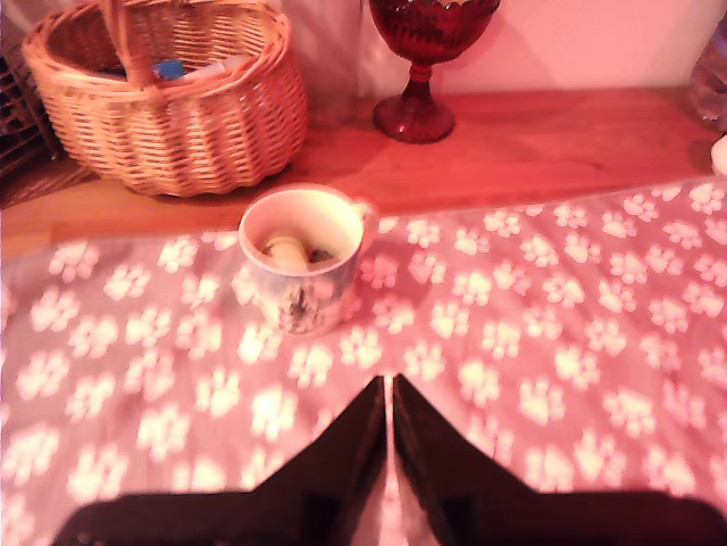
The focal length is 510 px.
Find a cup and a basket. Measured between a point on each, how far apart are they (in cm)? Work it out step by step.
Cup: at (301, 302), depth ≈ 34.5 cm
Basket: at (212, 133), depth ≈ 40.9 cm
Offset in the image plane ≈ 15.2 cm
Depth offset = 40.9 − 34.5 = 6.4 cm
Straight-line distance = √(offset in the image plane² + depth offset²) = √(15.2² + 6.4²) = 16.5 cm
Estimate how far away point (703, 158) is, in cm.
56.5
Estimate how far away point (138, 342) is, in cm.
37.1
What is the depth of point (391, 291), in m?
0.42
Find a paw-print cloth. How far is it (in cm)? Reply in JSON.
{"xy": [559, 327], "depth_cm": 40.3}
